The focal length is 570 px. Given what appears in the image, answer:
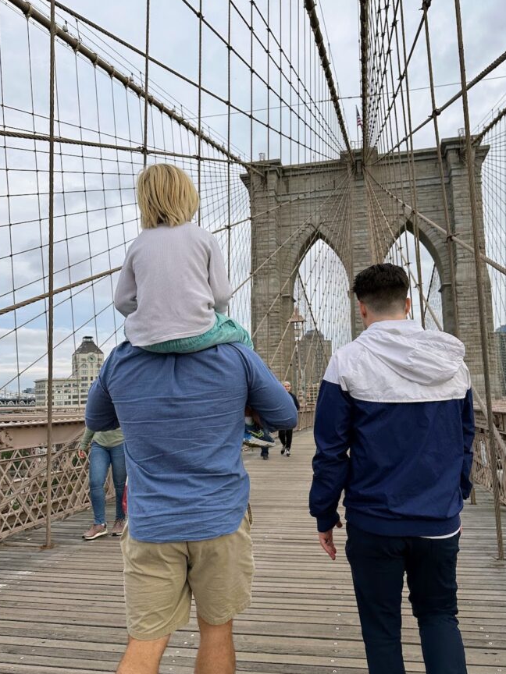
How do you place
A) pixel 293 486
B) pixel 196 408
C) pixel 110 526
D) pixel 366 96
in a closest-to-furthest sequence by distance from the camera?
pixel 196 408 → pixel 110 526 → pixel 293 486 → pixel 366 96

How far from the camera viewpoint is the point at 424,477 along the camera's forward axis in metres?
1.08

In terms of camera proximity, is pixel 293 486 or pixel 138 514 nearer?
pixel 138 514

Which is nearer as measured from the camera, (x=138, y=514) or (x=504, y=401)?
(x=138, y=514)

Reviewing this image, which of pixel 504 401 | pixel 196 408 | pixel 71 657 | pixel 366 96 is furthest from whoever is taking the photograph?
pixel 366 96

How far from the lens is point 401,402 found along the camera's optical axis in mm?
1101

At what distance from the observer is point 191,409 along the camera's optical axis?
3.23ft

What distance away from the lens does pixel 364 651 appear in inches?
68.4

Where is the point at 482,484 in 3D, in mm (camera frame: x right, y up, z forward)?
(2048, -1311, 5048)

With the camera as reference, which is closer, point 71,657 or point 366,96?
point 71,657

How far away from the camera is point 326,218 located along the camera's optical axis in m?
16.0

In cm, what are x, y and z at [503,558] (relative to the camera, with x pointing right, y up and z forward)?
(120, -107, 271)

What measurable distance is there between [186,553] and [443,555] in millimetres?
492

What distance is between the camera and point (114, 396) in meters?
1.04

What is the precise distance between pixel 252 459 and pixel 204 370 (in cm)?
662

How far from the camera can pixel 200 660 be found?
1029 millimetres

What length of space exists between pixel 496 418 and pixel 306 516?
170 cm

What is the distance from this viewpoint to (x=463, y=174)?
17.5 m

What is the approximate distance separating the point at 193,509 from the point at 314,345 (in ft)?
52.5

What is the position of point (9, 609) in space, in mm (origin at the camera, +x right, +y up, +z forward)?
(-907, -1018, 2140)

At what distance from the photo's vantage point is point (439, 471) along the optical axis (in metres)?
1.09

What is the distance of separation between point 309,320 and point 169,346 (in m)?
15.4

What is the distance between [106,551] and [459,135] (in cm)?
1768
